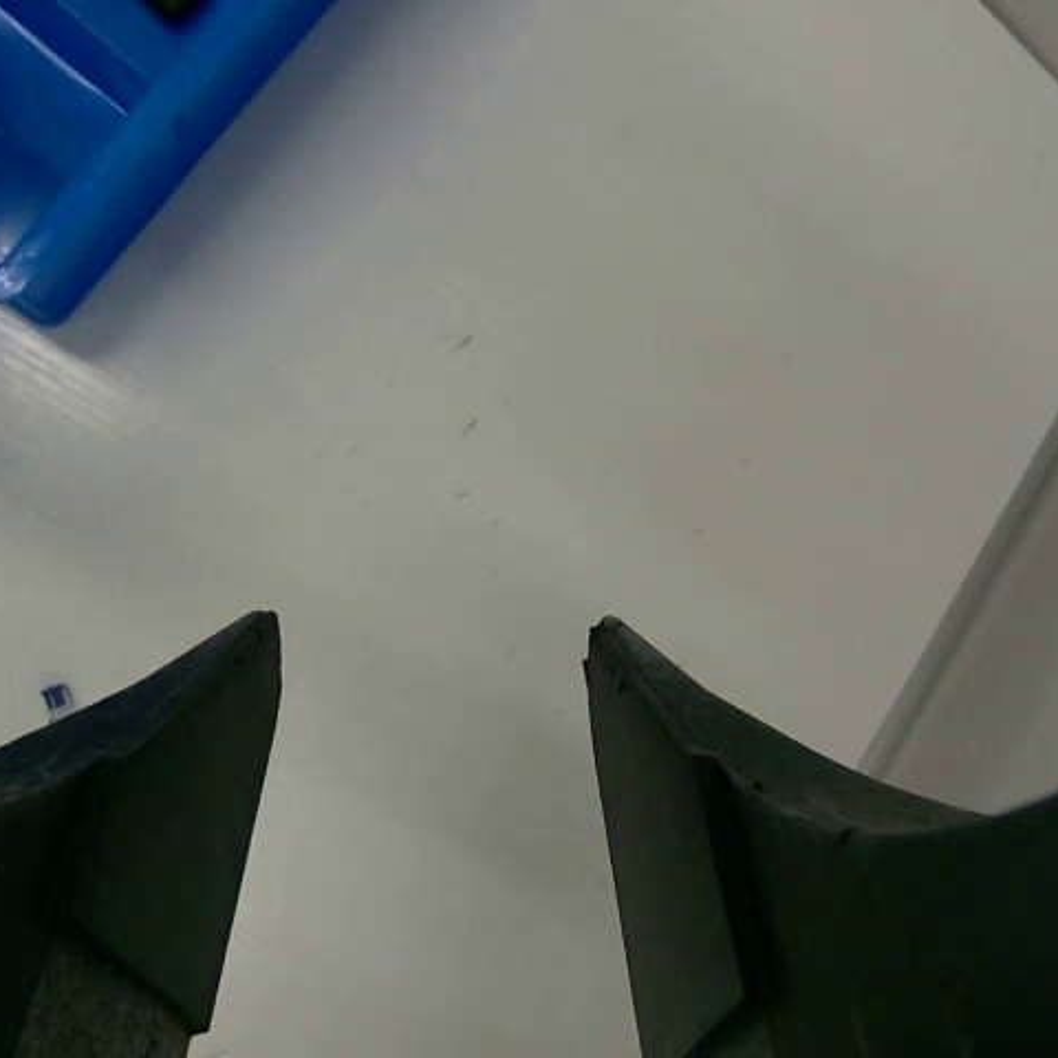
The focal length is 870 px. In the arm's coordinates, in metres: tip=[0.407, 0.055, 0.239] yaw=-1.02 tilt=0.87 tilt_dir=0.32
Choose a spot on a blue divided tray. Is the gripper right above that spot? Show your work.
Blue divided tray: at (1, 137)
Spot straight below the gripper: (317, 549)
Error right in the picture ≈ -0.117 m
Error up in the picture ≈ 0.157 m
Picture right, in the arm's axes = (cos(yaw), sin(yaw)) = (cos(-1.02), sin(-1.02)) = (0.523, -0.852)
Picture up, in the arm's axes = (-sin(yaw), cos(yaw)) = (0.852, 0.523)
Move = error right * picture right + error up * picture up = -0.117 * (0.523, -0.852) + 0.157 * (0.852, 0.523) = (0.073, 0.182) m
Target = tip + move = (0.407, 0.055) + (0.073, 0.182) = (0.480, 0.237) m
Distance to move = sqrt(0.073^2 + 0.182^2) = 0.196 m
Lined up (within 0.02 m)? 0.196 >= 0.02, so no
